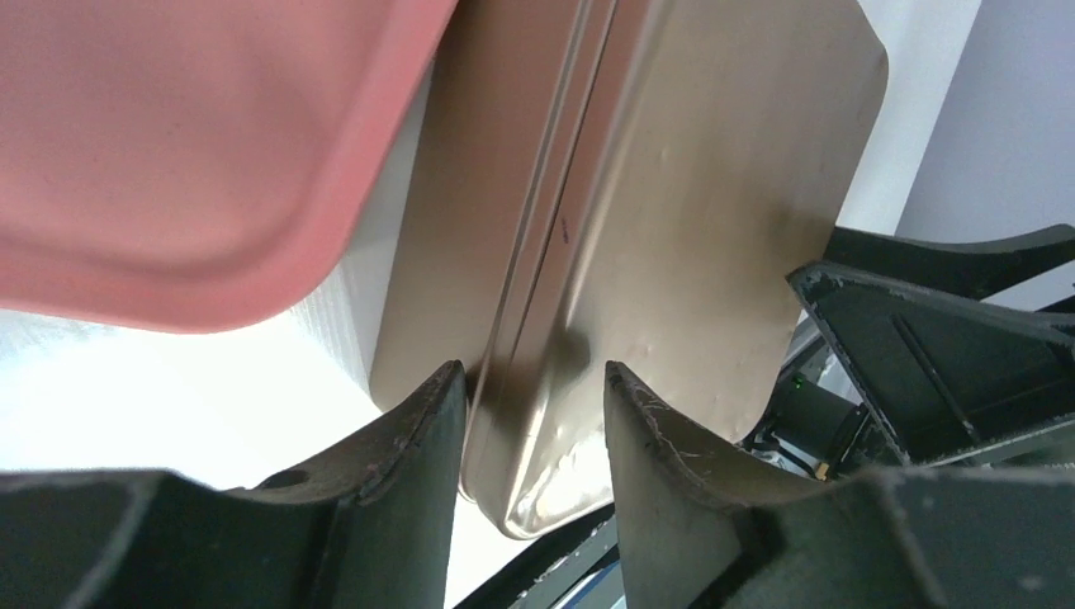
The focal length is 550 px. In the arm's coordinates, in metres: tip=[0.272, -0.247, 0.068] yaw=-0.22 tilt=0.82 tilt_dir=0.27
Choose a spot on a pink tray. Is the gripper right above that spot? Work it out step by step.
Pink tray: at (203, 113)
Where the gripper would land: (534, 371)
Gap right in the image ≈ -0.049 m
Gap up in the image ≈ 0.068 m
Image right, in the arm's axes = (cos(yaw), sin(yaw)) = (cos(-0.22), sin(-0.22)) = (0.976, -0.218)
Image up, in the arm's axes = (-sin(yaw), cos(yaw)) = (0.218, 0.976)
Move = gap right · image right + gap up · image up = -0.049 · (0.976, -0.218) + 0.068 · (0.218, 0.976) = (-0.033, 0.077) m
New position = tip + move = (0.272, -0.247) + (-0.033, 0.077) = (0.239, -0.170) m
Length of the move = √((-0.033)² + 0.077²) = 0.084 m
Lined up (within 0.02 m)? 0.084 ≥ 0.02, so no
